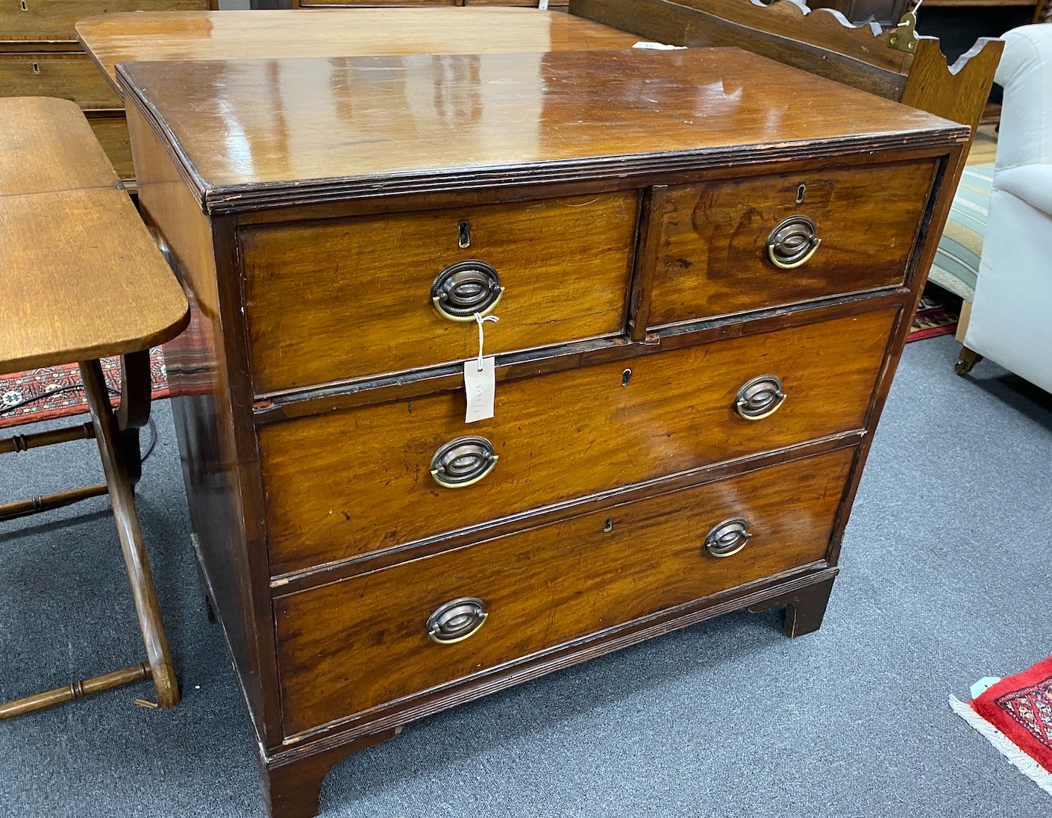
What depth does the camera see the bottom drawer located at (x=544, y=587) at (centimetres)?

174

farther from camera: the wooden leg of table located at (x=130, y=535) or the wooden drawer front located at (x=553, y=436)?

wooden leg of table

